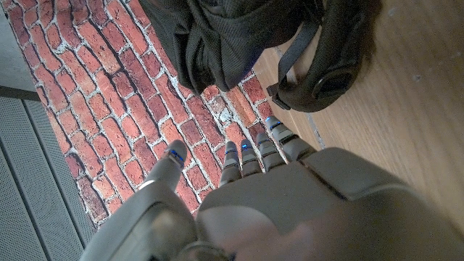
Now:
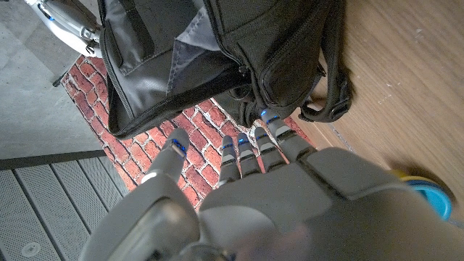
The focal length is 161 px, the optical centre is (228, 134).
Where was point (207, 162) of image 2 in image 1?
[162, 138]
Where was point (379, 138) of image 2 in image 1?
[378, 153]
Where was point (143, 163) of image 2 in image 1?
[83, 119]
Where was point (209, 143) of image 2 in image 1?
[169, 115]
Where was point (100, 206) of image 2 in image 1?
[41, 160]
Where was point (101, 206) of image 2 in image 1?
[43, 159]
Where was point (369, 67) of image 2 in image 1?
out of view
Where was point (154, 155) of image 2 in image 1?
[99, 113]
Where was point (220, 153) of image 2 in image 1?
[179, 130]
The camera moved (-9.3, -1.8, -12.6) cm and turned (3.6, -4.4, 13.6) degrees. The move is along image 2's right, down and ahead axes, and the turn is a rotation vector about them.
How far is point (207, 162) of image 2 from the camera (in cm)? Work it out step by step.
Same point in image 1: (162, 138)
Lens distortion: small
Corrected for the turn = (162, 138) rotated by (-3.6, 4.4, -13.6) degrees = (179, 161)
Shift in x = 179 − 207 = -28 px
Pixels from centre = 179 − 228 = -49 px
Depth = (focal length × move right − pixels from centre × move ahead) ÷ shift = (161 × (-9.3) − (-49) × (-12.6)) ÷ (-28) = (-1497.3 − 617.4) ÷ (-28) = -2114.7 ÷ (-28) = 75.5 cm
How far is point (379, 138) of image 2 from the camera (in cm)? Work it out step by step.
Same point in image 1: (378, 153)
Lens distortion: small
Corrected for the turn = (378, 153) rotated by (-3.6, 4.4, -13.6) degrees = (405, 125)
Shift in x = 405 − 379 = 26 px
Pixels from centre = 405 − 228 = 177 px
Depth = (focal length × move right − pixels from centre × move ahead) ÷ shift = (161 × (-9.3) − 177 × (-12.6)) ÷ 26 = (-1497.3 − (-2230.2)) ÷ 26 = 732.9 ÷ 26 = 28.2 cm
